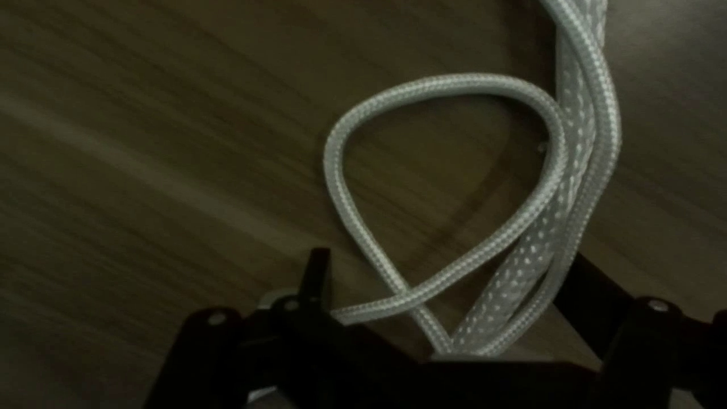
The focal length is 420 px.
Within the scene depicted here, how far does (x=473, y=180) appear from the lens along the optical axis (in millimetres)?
154

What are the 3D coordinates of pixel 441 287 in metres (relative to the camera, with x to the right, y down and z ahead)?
(0.029, 0.031, 0.161)

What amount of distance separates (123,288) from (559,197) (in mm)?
168

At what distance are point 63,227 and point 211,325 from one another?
9.3 centimetres

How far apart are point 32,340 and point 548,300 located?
20.6 cm

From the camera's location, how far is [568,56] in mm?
137

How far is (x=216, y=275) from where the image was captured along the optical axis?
0.532 ft

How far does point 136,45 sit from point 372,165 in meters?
0.087

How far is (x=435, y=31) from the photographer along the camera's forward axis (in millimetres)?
137

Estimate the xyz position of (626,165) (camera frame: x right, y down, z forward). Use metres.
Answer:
(0.096, -0.015, 0.154)

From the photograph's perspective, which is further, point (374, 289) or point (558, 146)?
point (374, 289)

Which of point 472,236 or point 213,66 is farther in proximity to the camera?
point 472,236

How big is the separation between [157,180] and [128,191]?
11 mm

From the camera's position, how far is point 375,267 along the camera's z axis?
6.28 inches

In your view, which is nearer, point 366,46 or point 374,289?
point 366,46

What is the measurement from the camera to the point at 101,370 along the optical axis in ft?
0.571

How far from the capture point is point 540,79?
143 mm

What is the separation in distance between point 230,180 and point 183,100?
0.102ft

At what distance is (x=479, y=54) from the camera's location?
0.140 meters

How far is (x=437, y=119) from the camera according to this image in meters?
0.146

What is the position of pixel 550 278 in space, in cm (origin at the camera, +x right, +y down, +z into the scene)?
(7.0, 2.7, 15.8)
